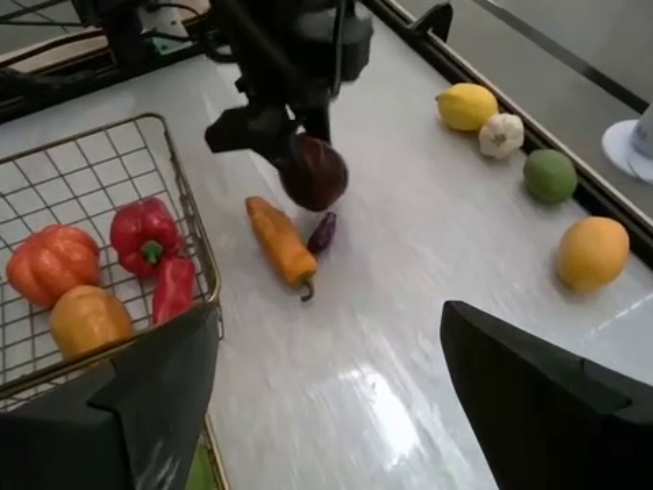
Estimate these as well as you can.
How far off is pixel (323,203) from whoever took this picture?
Pixel (323,203) sits about 0.42 meters away.
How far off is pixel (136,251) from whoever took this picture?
Pixel (136,251) sits about 0.42 meters away.
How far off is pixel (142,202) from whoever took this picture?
Pixel (142,202) sits about 0.44 meters away.
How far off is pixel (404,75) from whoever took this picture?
Pixel (404,75) sits about 0.63 meters away.
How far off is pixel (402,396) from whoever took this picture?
Pixel (402,396) sits about 0.39 meters away.
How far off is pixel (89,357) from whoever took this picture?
Pixel (89,357) sits about 0.28 meters away.
